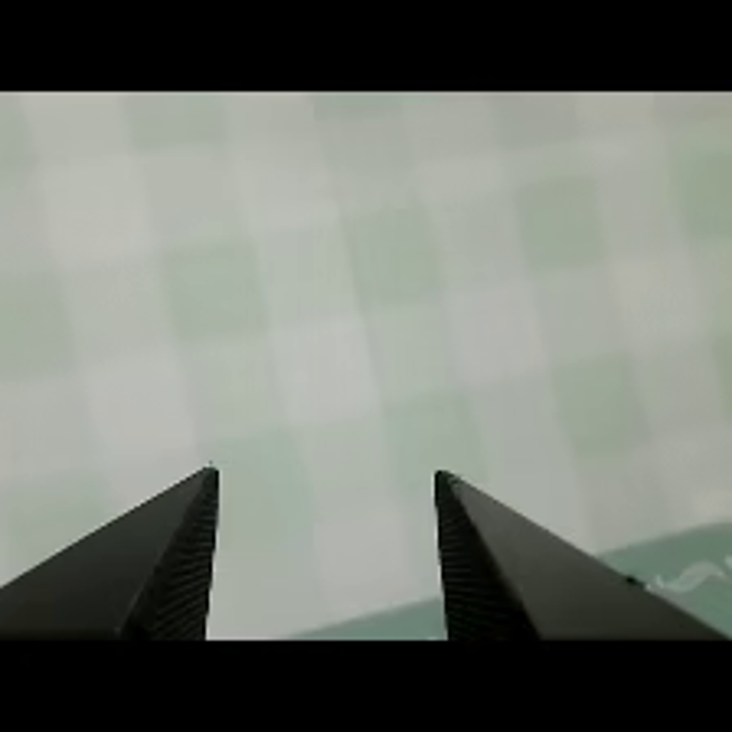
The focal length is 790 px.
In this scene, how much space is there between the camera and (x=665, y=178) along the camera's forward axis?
0.358 m

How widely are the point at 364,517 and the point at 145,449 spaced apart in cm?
9.3

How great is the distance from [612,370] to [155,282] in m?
0.200

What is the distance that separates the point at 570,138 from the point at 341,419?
0.538 ft

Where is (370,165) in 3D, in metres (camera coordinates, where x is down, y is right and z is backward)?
(-0.092, 0.013, -0.337)

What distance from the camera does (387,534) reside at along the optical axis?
32.4 cm

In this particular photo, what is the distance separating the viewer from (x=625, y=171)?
35.6cm

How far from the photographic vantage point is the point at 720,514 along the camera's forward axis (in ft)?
1.136

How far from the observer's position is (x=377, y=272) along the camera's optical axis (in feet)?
1.096

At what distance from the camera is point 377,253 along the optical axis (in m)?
0.335

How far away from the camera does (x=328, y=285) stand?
1.084 feet

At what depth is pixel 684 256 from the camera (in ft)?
1.169

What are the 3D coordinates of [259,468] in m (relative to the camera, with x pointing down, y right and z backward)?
(0.037, -0.033, -0.319)

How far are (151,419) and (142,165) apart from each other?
0.105 metres

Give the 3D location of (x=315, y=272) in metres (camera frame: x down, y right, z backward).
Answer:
(-0.045, -0.011, -0.330)

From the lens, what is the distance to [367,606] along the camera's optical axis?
1.047 feet

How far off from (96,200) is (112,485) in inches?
4.53

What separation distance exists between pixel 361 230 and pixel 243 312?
2.42 inches
